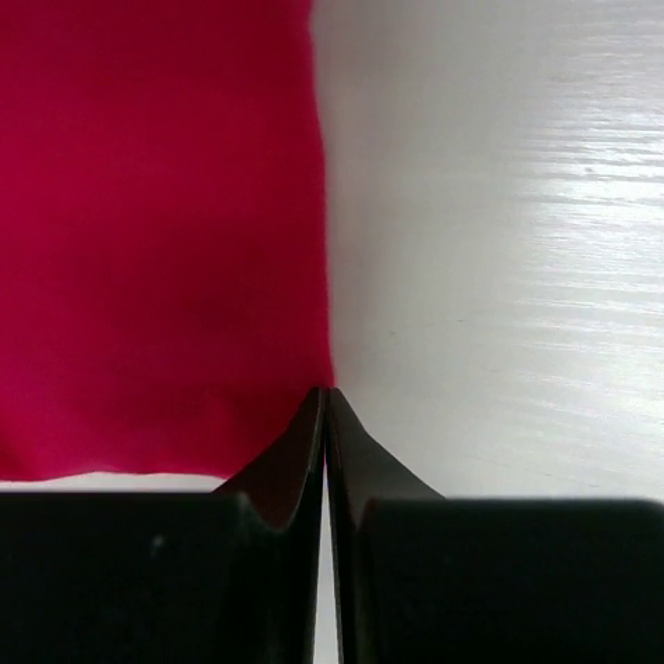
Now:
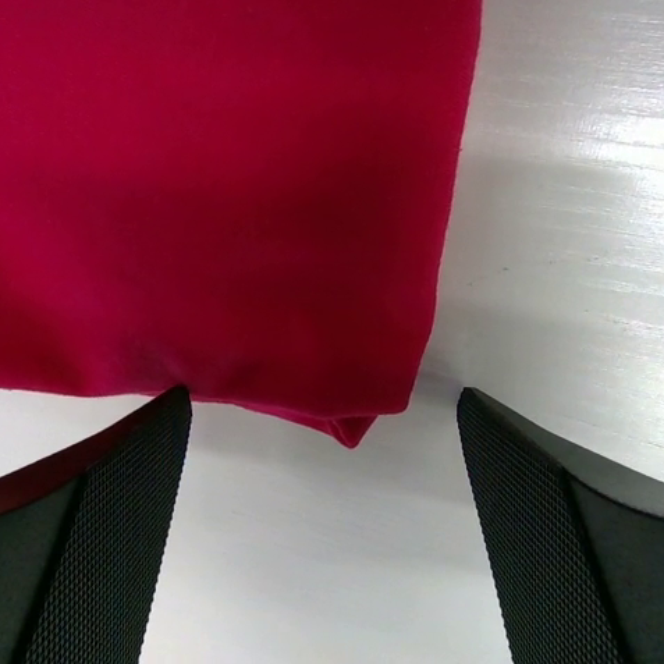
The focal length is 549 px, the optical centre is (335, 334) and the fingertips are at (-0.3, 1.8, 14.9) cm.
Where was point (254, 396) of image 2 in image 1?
[172, 465]
